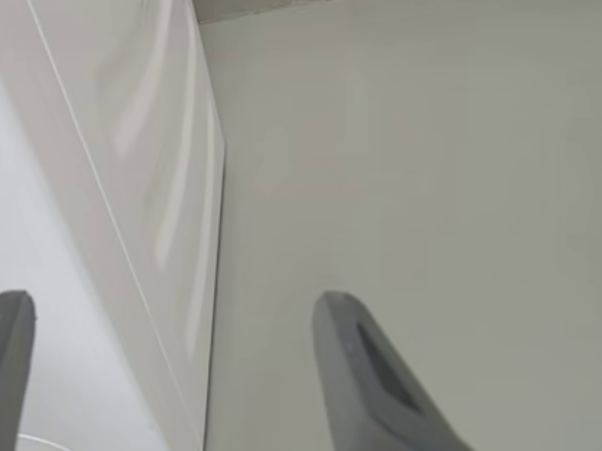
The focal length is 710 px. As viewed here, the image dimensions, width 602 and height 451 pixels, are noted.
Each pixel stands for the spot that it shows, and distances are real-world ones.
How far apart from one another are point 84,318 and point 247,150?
490mm

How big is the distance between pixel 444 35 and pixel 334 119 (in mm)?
217

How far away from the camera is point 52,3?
28.6 centimetres

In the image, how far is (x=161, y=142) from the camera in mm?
457

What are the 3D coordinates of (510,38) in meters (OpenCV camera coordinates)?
(0.246, -0.227, 0.910)

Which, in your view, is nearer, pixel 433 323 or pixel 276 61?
pixel 433 323

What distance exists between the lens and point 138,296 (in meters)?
0.382

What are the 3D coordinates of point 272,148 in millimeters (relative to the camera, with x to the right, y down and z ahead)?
(-33, -86, 798)

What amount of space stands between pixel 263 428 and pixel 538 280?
25.3 centimetres

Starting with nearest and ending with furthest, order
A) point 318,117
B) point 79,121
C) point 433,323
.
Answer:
point 79,121 → point 433,323 → point 318,117

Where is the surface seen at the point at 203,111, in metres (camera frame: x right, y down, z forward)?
(-0.087, -0.102, 0.626)

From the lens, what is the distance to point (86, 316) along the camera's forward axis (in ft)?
1.074

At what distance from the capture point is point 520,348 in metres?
0.573

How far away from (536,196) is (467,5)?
0.391 metres

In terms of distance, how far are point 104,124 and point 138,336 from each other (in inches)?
4.64

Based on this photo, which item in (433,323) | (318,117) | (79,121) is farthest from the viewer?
(318,117)

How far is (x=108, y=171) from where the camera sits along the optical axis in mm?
346

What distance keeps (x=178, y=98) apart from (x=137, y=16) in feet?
0.363

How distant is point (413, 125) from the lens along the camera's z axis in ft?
2.624

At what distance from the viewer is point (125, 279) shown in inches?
14.33

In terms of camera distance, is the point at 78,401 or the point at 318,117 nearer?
the point at 78,401

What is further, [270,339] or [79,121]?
[270,339]

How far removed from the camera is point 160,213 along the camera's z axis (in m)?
0.443
